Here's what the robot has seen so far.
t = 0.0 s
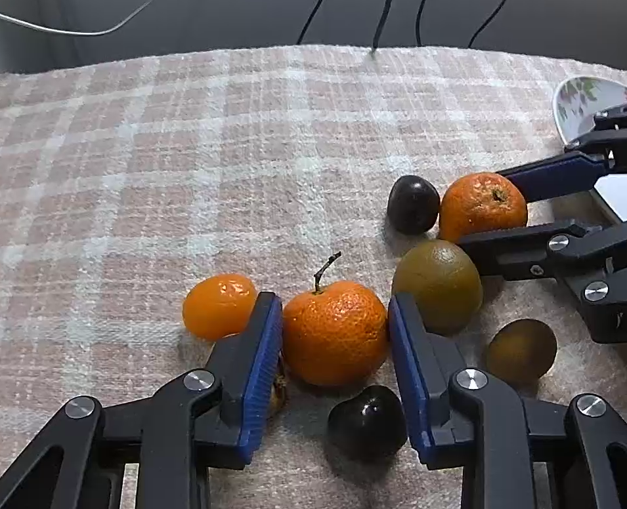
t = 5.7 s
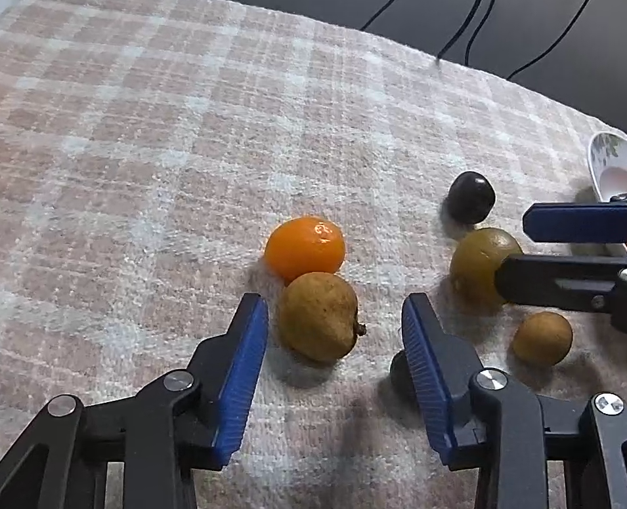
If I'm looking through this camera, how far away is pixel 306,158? 185 mm
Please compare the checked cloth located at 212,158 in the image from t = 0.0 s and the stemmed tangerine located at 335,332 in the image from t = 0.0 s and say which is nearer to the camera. The stemmed tangerine
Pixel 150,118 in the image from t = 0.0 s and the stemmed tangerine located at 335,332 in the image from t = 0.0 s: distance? 165 mm
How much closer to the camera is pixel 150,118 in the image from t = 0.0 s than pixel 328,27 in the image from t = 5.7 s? 47 mm
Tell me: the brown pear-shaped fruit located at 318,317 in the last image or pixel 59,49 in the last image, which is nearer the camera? The brown pear-shaped fruit located at 318,317 in the last image
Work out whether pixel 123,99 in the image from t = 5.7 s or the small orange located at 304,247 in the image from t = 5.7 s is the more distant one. Pixel 123,99 in the image from t = 5.7 s
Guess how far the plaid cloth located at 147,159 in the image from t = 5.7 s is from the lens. 159 mm
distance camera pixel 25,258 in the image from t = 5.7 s 122 mm
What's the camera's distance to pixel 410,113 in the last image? 227 mm
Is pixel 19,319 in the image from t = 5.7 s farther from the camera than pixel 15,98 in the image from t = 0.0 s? No
